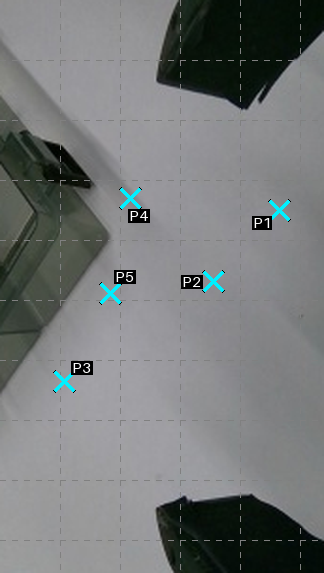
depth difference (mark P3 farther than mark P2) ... 45 millimeters.
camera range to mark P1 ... 145 millimeters.
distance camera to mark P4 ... 182 millimeters.
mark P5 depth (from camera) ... 187 millimeters.
